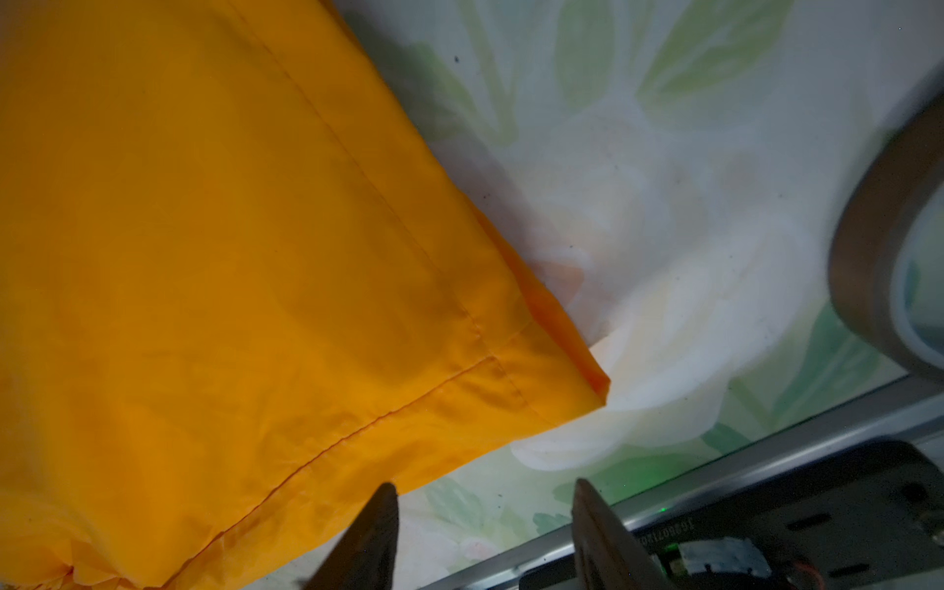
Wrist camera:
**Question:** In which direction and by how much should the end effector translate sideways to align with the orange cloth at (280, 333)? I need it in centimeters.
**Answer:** 7.9 left

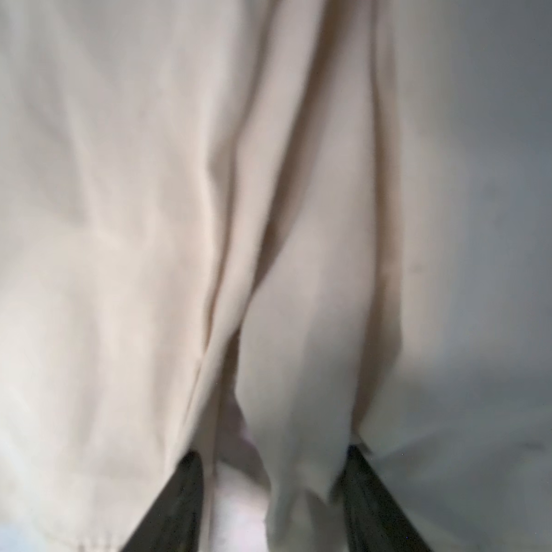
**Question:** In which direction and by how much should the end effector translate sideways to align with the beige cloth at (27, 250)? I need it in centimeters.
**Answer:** 7.1 left

